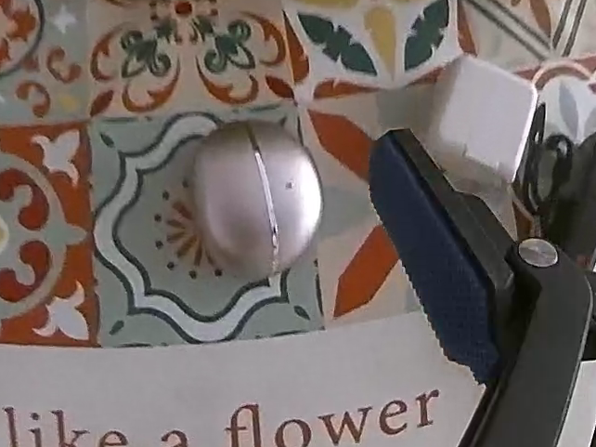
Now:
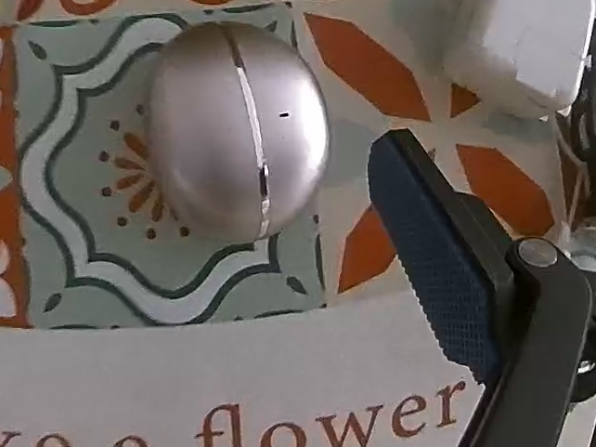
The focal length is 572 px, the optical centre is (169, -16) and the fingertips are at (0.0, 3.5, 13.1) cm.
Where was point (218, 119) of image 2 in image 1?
[240, 187]
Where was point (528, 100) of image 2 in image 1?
[481, 172]
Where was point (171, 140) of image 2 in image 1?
[207, 203]
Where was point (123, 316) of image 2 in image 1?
[171, 336]
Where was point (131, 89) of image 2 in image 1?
[177, 168]
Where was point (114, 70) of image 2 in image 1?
[165, 154]
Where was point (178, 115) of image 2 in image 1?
[212, 184]
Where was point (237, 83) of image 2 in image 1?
[254, 162]
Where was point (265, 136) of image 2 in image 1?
[275, 200]
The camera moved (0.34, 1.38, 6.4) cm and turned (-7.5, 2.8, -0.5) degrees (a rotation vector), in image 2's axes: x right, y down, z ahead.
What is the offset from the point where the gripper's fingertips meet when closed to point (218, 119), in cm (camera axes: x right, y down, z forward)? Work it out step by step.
Match in image 1: (240, 187)
Lens distortion: too large to triangulate
Estimated depth ≈ 14.9 cm
Right of the camera = (x − centre x) × depth / focal length = (218 − 169) × 14.9 / 572 = 1.3 cm
Down from the camera = (y − centre y) × depth / focal length = (119 − (-16)) × 14.9 / 572 = 3.5 cm
Offset = (right, down, depth) − fingertips = (1.3, 3.5, 14.9) − (0.0, 3.5, 13.1) = (1.3, 0.0, 1.8) cm
Between the fingers? no
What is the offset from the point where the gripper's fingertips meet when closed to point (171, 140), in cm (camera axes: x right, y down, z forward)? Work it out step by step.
Match in image 1: (207, 203)
Lens distortion: too large to triangulate
Estimated depth ≈ 15.1 cm
Right of the camera = (x − centre x) × depth / focal length = (171 − 169) × 15.1 / 572 = 0.1 cm
Down from the camera = (y − centre y) × depth / focal length = (140 − (-16)) × 15.1 / 572 = 4.1 cm
Offset = (right, down, depth) − fingertips = (0.1, 4.1, 15.1) − (0.0, 3.5, 13.1) = (0.1, 0.6, 2.0) cm
Between the fingers? no
